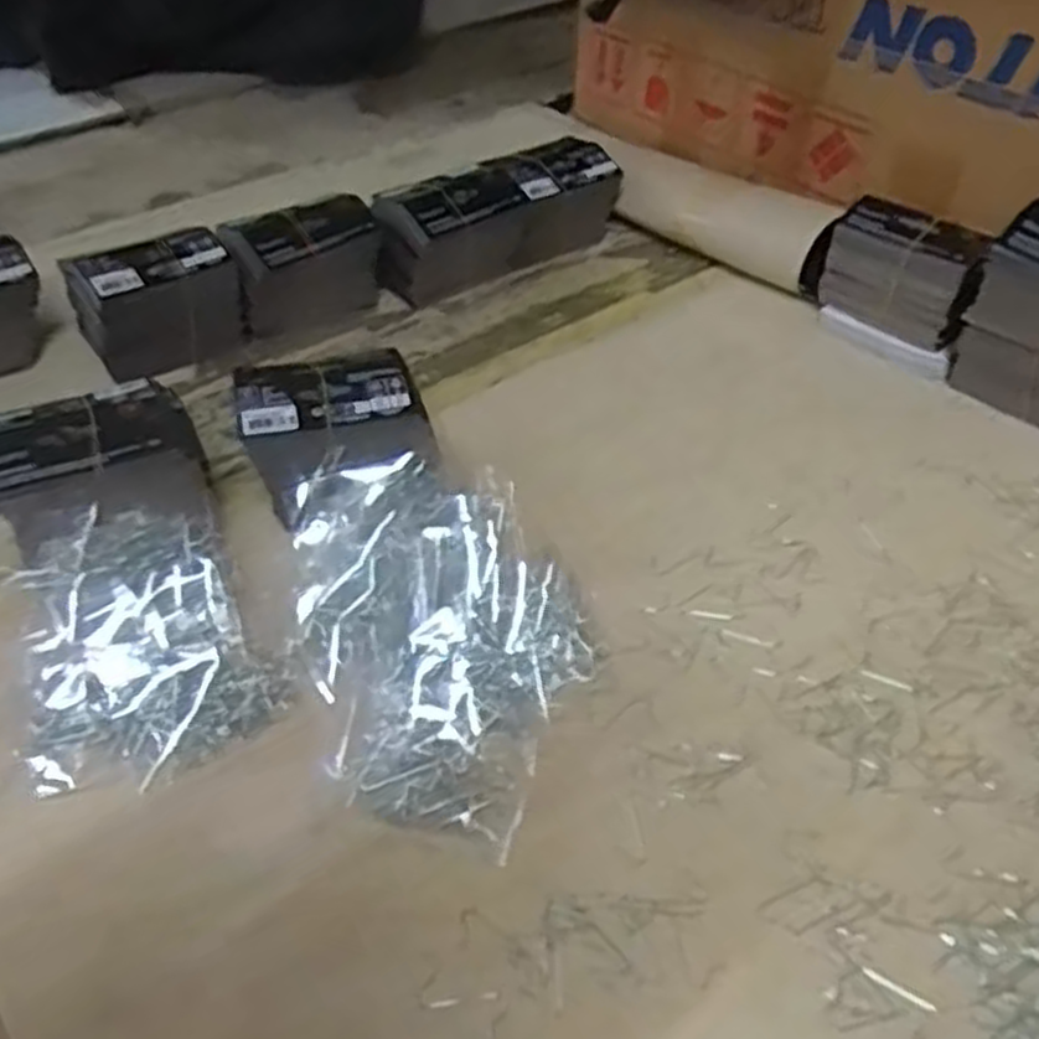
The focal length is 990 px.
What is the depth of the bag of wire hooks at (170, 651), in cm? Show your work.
Opposite edges: (146, 510), (146, 790)
True size ≈ 13.8 cm
Size in the image = 790 − 510 = 280 px
Depth = focal length × true size ÷ size in the image = 990 × 13.8 ÷ 280 = 48.8 cm
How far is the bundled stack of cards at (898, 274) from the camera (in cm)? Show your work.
Opposite edges: (824, 241), (972, 301)
True size ≈ 11.7 cm
Size in the image = √((972 − 824)² + (301 − 241)²) = 160 px
Depth = focal length × true size ÷ size in the image = 990 × 11.7 ÷ 160 = 72.4 cm
